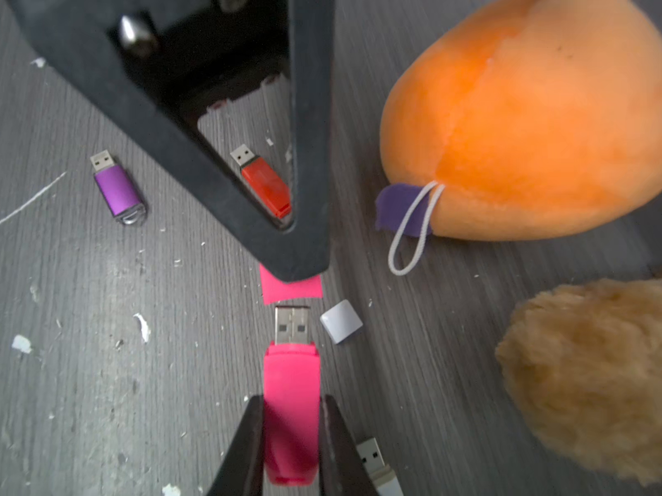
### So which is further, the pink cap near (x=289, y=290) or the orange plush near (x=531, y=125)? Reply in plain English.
As for the pink cap near (x=289, y=290) and the orange plush near (x=531, y=125), the farther away is the orange plush.

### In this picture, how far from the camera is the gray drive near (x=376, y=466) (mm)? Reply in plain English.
The camera is separated from the gray drive near (x=376, y=466) by 136 millimeters.

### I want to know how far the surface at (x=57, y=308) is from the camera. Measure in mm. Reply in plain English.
In this image, the depth of the surface at (x=57, y=308) is roughly 132 millimeters.

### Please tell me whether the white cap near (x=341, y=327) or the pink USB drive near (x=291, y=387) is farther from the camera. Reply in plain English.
From the camera's viewpoint, the farther of the white cap near (x=341, y=327) and the pink USB drive near (x=291, y=387) is the white cap.

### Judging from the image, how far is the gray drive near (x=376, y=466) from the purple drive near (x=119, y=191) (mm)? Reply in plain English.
The 3D distance between the gray drive near (x=376, y=466) and the purple drive near (x=119, y=191) comes to 198 millimeters.

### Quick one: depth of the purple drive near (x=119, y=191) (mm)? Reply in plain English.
From the lens, the purple drive near (x=119, y=191) is about 152 millimeters away.

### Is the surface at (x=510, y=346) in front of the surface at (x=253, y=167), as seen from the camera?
Yes.

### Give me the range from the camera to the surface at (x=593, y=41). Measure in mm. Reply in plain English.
The image puts the surface at (x=593, y=41) at a depth of 113 millimeters.

